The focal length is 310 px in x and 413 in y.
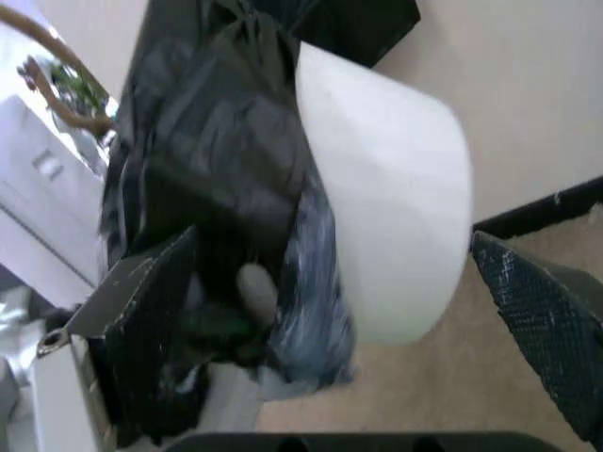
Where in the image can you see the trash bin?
[391,201]

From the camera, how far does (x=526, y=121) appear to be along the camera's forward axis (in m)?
0.516

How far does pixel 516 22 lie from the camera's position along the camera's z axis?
44.8 centimetres

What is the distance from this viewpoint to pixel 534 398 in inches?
18.52

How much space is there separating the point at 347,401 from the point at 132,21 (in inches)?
31.29

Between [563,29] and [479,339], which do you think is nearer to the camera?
[563,29]

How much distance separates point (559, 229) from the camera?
58.2 centimetres

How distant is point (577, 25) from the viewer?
429mm

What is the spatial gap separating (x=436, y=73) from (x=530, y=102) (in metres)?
0.153

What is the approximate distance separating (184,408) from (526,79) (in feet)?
3.903

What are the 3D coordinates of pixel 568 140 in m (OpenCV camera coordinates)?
(0.454, -0.108, 0.510)

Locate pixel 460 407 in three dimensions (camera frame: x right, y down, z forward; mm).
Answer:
(286, 240, 537)

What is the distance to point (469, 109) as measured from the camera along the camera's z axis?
53.6cm

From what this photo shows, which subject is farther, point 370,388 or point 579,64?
point 370,388

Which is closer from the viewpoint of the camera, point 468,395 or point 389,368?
point 468,395

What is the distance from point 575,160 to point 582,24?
0.585ft

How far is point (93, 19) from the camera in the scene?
2.263 ft

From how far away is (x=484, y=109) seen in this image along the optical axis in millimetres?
528
